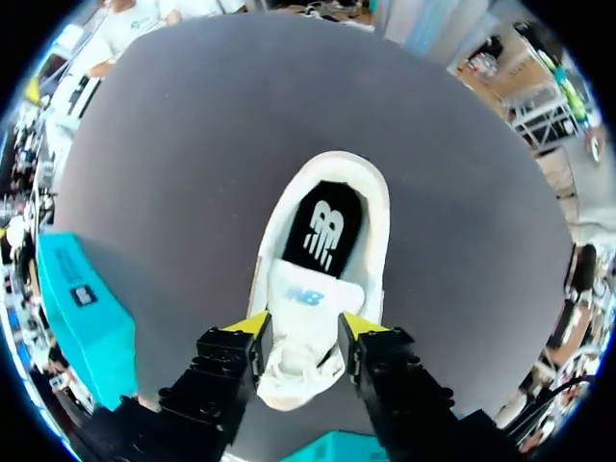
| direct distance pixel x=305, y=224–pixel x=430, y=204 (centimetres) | 15.7 |
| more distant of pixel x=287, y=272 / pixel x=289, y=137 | pixel x=289, y=137 |
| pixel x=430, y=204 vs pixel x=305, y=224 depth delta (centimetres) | 3.3 |
